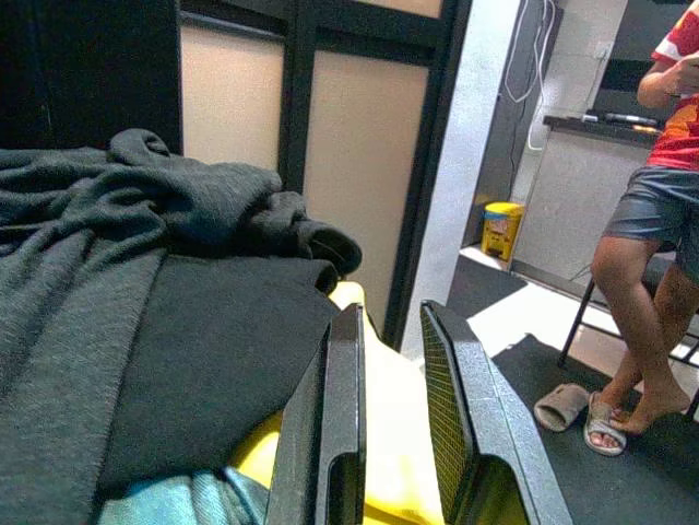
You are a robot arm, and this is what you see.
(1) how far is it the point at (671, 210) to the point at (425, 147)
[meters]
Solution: 0.639
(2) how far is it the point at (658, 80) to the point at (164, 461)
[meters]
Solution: 1.370
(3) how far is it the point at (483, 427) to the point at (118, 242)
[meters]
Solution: 0.195
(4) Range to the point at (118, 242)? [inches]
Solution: 8.3
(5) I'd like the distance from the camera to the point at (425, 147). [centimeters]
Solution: 96.7
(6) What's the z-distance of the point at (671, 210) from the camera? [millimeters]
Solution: 1078
